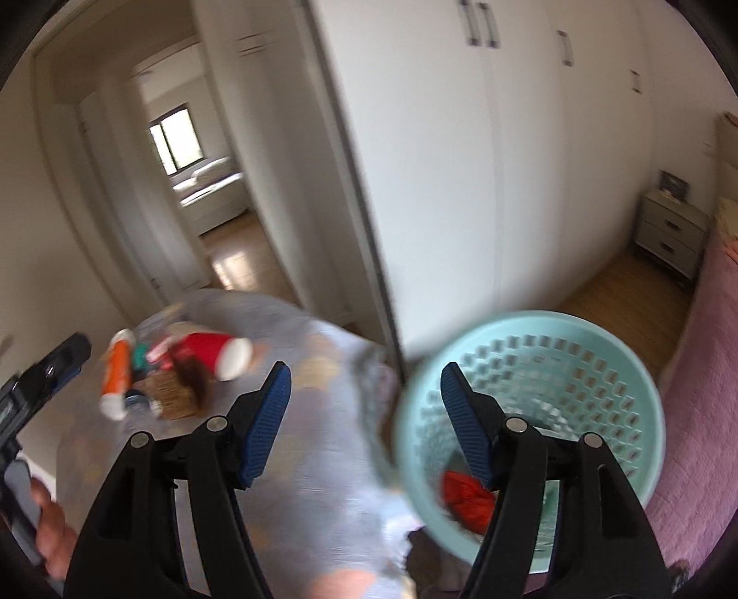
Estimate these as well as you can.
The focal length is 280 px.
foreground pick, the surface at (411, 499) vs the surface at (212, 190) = surface at (411, 499)
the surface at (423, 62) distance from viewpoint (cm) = 36.1
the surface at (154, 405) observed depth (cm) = 25.2
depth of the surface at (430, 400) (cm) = 25.0
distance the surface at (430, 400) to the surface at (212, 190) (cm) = 371.1
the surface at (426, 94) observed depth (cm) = 39.9
